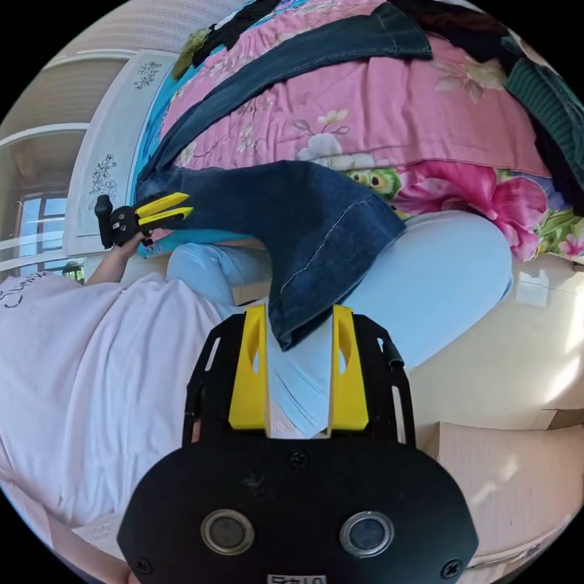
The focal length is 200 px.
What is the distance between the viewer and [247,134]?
0.286 metres

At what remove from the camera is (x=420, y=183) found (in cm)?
16.7

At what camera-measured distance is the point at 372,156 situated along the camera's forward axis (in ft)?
0.619

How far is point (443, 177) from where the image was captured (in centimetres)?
14.9

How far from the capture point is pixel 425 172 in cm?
15.9

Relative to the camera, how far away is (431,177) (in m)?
0.157

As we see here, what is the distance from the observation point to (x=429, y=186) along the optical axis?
0.536 ft

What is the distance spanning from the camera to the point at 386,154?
17.7 centimetres
